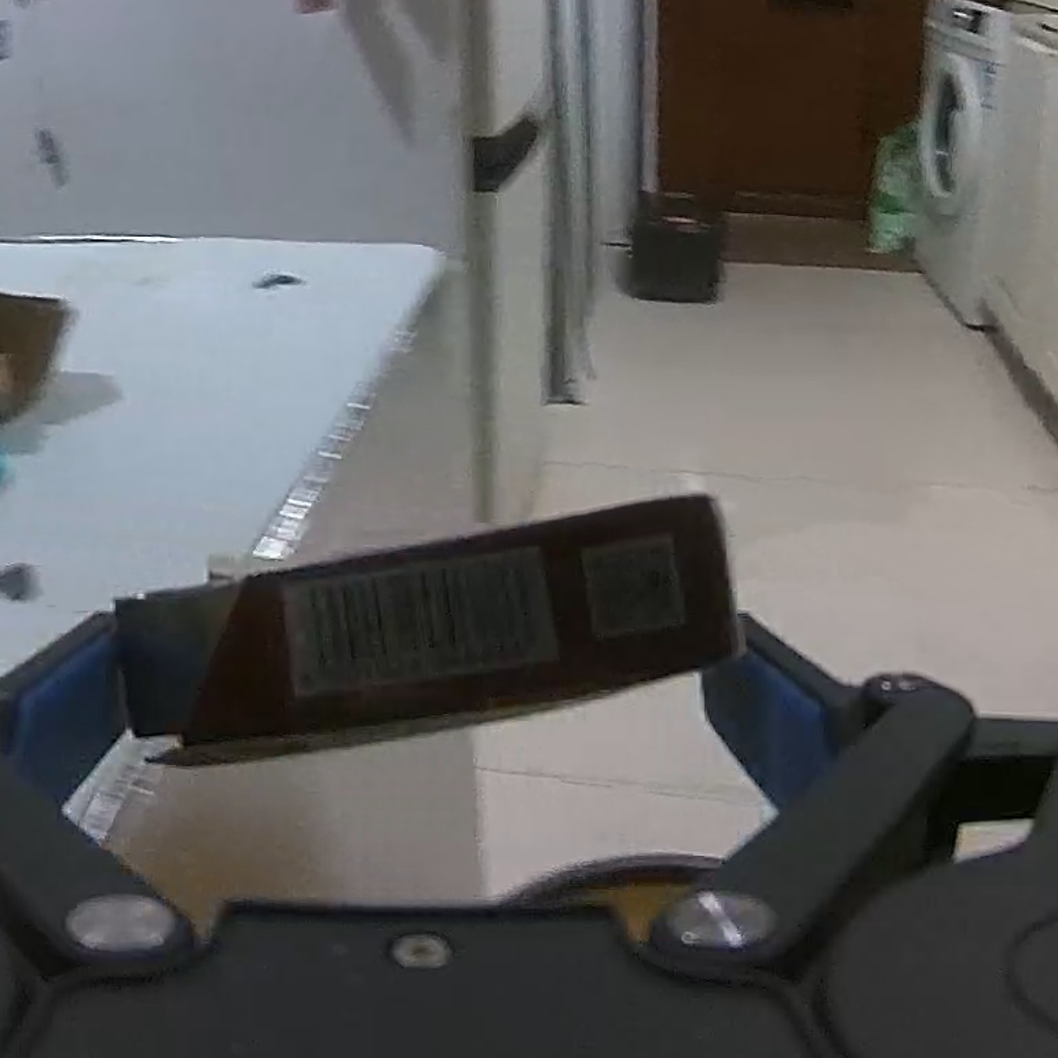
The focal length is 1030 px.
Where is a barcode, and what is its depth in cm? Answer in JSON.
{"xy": [418, 623], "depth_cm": 11.8}
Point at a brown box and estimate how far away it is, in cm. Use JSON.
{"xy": [494, 623], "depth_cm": 11.7}
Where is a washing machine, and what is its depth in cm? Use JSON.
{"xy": [969, 33], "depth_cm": 226.7}
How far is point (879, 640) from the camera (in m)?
1.392
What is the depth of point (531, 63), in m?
1.449
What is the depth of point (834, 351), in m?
2.308
